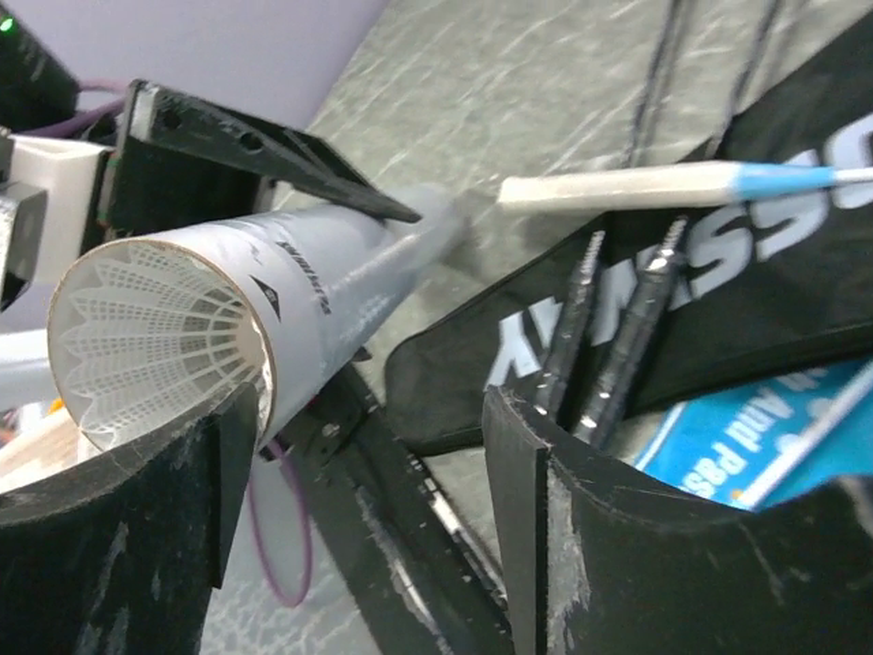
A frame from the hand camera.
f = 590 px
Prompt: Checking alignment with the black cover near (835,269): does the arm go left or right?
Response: right

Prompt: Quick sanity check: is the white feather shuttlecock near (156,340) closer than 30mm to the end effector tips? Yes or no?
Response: no

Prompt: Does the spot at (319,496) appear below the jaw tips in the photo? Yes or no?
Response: yes

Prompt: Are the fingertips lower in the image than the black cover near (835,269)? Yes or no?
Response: yes

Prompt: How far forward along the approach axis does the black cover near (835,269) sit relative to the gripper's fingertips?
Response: 13.6cm

